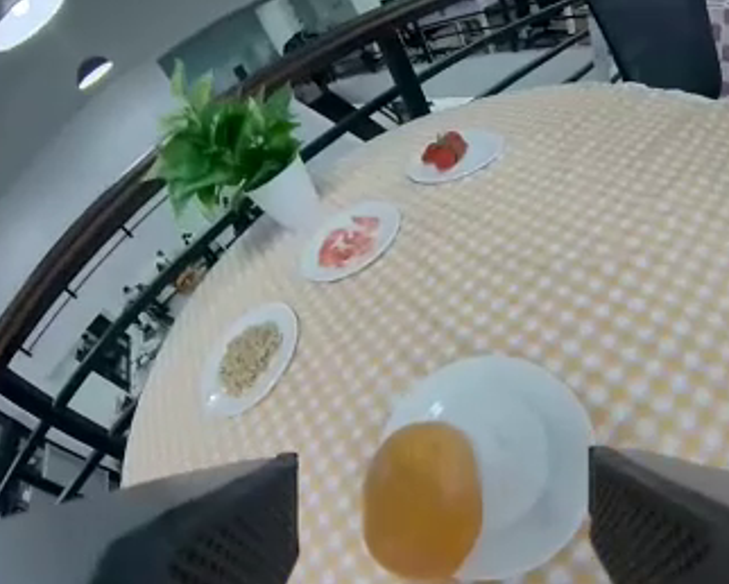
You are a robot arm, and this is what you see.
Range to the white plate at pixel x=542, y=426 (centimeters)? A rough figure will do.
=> 20 cm
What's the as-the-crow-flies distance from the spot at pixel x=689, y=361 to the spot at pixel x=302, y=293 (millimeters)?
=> 426 mm
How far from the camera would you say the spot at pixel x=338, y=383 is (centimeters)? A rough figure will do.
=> 33 cm
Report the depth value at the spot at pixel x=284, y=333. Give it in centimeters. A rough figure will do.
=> 42 cm
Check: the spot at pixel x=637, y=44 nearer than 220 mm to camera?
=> nope
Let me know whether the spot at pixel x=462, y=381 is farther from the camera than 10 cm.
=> yep
